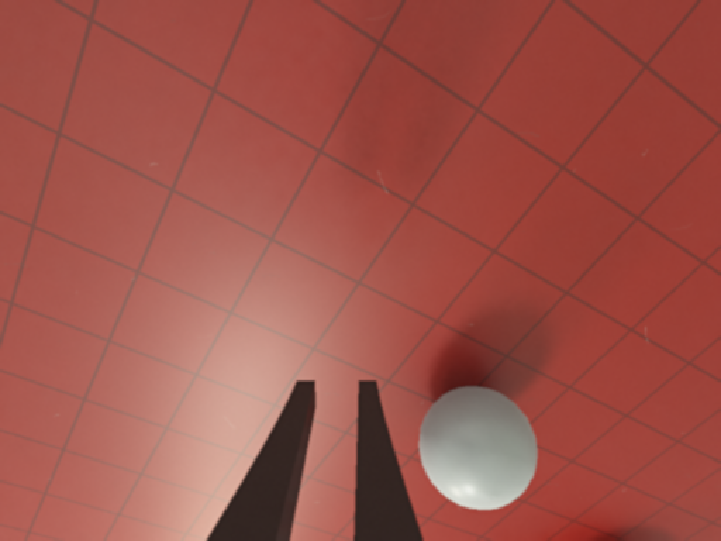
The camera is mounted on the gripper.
What's the depth of the ball at pixel (478, 448) in this frame? 20.2 cm
What distance is the point at (172, 406) from the camera at? 24.7 cm
Which is closer to where the photo was taken from, the point at (630, 35) or the point at (93, 534)? the point at (630, 35)
